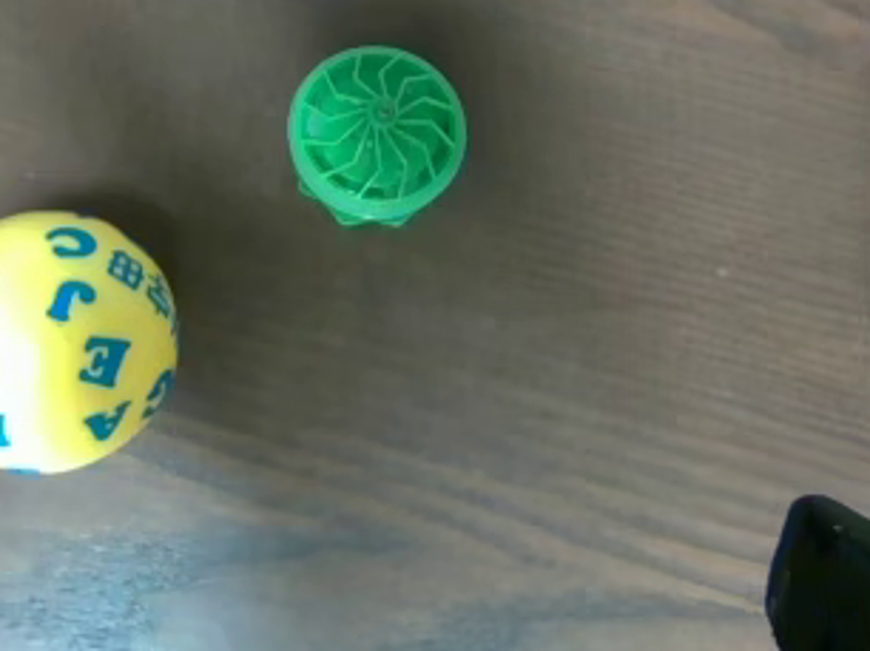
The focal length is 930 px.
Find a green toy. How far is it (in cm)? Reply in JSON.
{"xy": [379, 109], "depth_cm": 26.5}
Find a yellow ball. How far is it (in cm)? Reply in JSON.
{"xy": [44, 322], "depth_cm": 20.8}
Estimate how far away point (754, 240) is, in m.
0.296
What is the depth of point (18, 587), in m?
0.252
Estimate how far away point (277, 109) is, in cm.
29.3
